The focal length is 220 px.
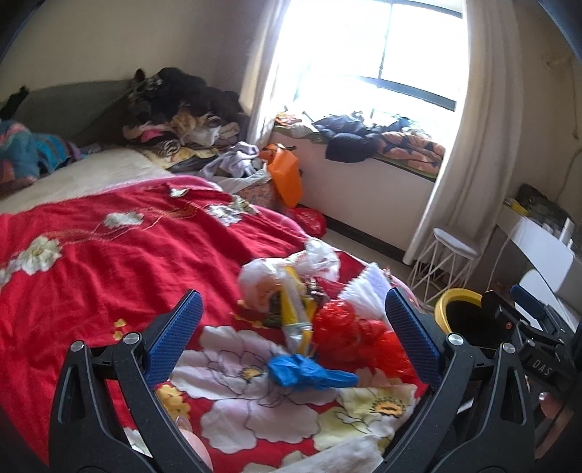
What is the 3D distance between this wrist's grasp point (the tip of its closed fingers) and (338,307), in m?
0.117

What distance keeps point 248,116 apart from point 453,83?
6.746ft

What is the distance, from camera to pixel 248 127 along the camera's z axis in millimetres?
1783

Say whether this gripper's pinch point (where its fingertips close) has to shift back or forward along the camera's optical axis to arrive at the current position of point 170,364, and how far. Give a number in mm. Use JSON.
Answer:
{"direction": "back", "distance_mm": 64}

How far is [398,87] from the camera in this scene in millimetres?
1726

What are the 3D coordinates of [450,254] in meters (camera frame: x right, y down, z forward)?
(0.936, 0.131, 1.068)

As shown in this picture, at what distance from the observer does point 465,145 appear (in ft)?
3.135

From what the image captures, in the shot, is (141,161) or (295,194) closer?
(141,161)

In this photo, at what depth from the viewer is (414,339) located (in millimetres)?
74

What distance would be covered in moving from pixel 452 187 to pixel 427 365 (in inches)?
56.13

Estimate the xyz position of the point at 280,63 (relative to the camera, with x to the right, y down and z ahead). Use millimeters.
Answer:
(-85, -1466, 1541)

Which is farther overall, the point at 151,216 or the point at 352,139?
the point at 352,139

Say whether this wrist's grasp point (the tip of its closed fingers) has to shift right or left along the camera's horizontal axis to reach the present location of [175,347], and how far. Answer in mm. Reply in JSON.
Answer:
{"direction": "left", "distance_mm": 46}

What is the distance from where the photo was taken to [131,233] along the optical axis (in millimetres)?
370

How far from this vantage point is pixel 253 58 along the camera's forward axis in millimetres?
1544

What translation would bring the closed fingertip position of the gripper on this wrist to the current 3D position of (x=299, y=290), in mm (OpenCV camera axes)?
(11, 39, 145)

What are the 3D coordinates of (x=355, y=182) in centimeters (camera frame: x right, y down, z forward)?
(48.9, -37.5, 160.7)

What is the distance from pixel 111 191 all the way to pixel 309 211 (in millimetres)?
1414

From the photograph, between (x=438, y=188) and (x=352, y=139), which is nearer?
(x=438, y=188)

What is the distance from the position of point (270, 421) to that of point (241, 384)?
0.047m

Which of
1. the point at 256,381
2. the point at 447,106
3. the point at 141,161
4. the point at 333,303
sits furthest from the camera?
the point at 447,106

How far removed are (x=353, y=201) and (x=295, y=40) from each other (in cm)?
159.5

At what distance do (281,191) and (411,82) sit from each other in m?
1.760

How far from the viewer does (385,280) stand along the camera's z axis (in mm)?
273

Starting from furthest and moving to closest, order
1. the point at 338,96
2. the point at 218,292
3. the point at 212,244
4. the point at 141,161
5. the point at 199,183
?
the point at 338,96 > the point at 141,161 > the point at 199,183 > the point at 212,244 > the point at 218,292

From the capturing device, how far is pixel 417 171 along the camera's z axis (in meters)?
1.320

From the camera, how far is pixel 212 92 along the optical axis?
157.4cm
